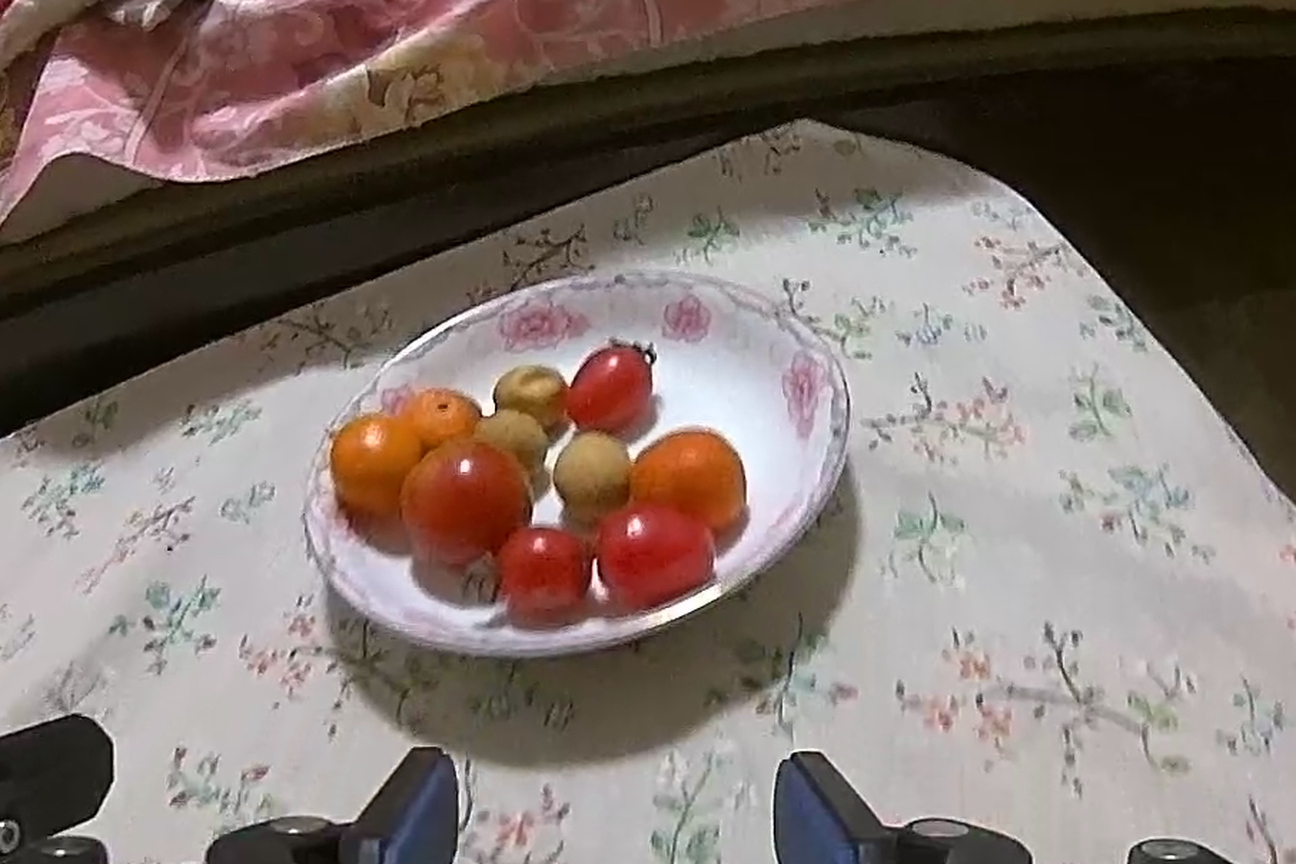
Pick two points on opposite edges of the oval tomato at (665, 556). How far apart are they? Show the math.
Real size ~ 3.4 cm
Edge pixels: (597, 556), (714, 556)
Apparent size = 714 - 597 = 117 px
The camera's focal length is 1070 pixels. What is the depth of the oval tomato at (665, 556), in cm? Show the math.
Depth = focal length * real size / apparent size = 1070 * 3.4 / 117 = 31.1 cm
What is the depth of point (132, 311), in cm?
47.9
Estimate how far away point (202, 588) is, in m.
0.381
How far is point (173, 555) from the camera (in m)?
0.386
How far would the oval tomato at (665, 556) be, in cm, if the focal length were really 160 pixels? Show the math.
Depth = focal length * real size / apparent size = 160 * 3.4 / 117 = 4.6 cm
